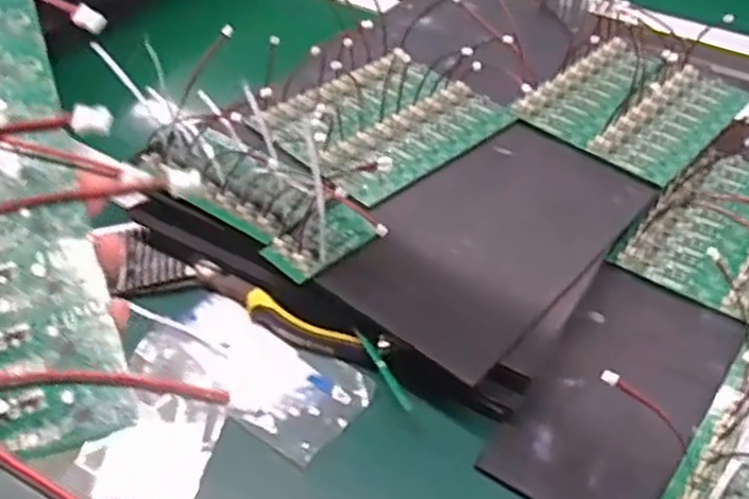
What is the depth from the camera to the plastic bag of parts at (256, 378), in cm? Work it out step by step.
Edge pixels: (130, 304), (326, 444)
Actual span across the view ≈ 17.3 cm
Span in pixels = √((326 - 130)² + (444 - 304)²) = 241 px
Focal length ≈ 750 px
Depth = focal length × actual span / span in pixels = 750 × 17.3 / 241 = 53.8 cm
